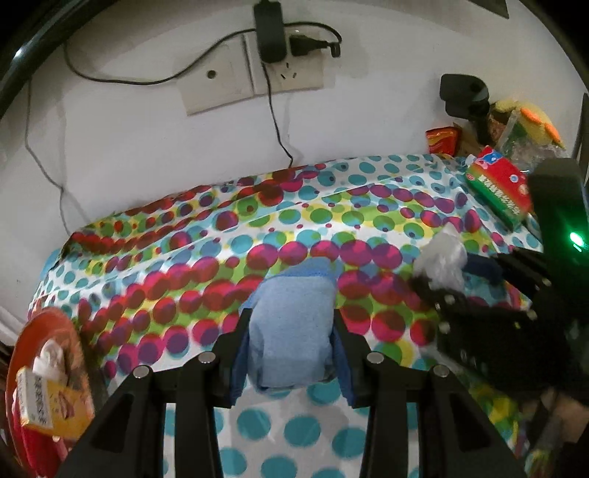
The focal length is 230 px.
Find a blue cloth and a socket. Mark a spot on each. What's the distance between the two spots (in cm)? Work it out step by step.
Blue cloth: at (291, 322), depth ≈ 9.2 cm
Socket: at (221, 80), depth ≈ 19.2 cm
Gap across the image ≈ 23.9 cm
Depth gap = 19.2 - 9.2 = 10.0 cm
Distance = sqrt(gap across the image^2 + depth gap^2) = sqrt(23.9^2 + 10.0^2) = 25.9 cm
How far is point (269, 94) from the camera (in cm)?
21.9
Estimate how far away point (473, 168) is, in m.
0.225
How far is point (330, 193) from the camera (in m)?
0.263
